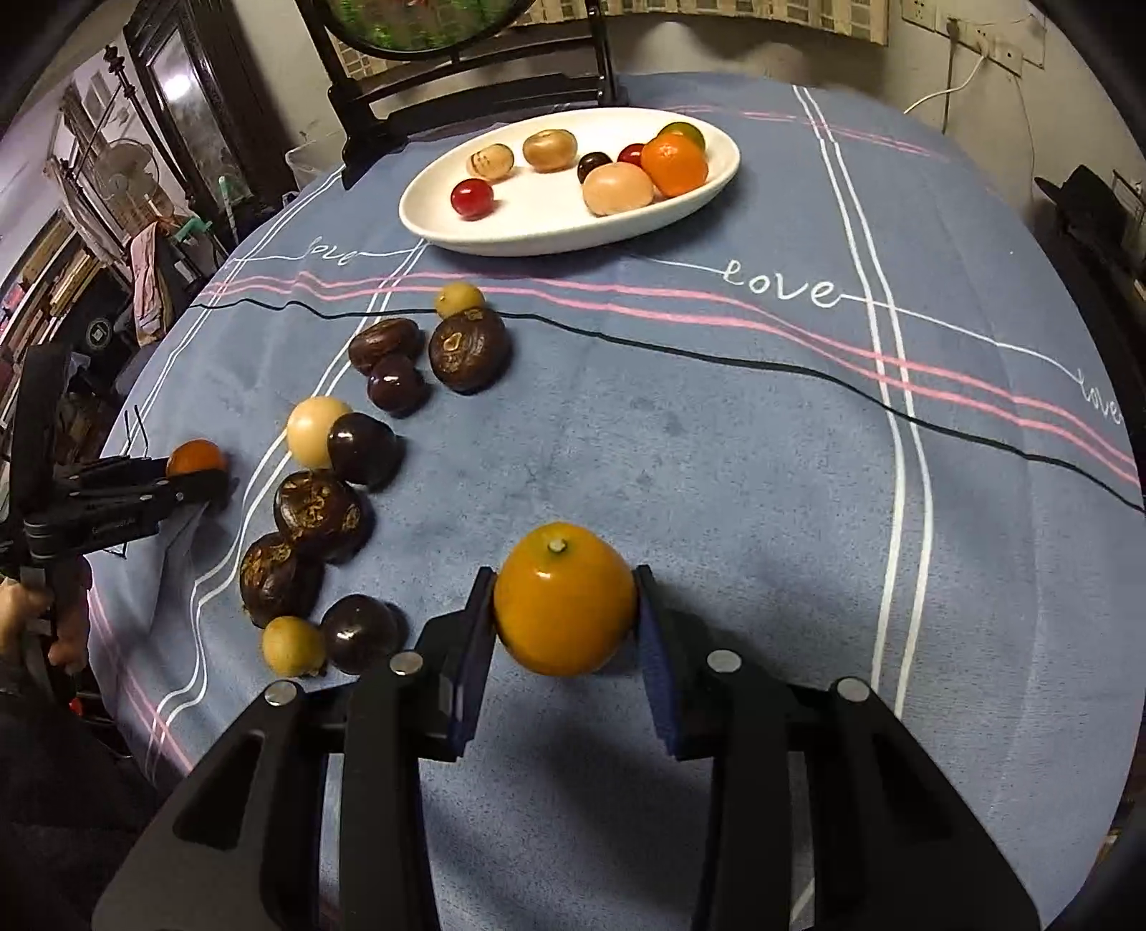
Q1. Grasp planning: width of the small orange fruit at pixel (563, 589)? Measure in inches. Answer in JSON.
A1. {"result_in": 1.5}

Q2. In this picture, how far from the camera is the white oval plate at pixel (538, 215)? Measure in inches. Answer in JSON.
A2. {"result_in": 10.7}

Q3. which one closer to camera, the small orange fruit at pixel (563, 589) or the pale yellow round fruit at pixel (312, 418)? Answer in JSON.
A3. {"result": "small orange fruit"}

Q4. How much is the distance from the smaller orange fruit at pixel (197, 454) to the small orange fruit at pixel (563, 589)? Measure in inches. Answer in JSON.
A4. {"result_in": 10.0}

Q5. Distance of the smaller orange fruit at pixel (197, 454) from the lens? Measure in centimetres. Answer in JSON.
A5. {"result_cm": 20.3}

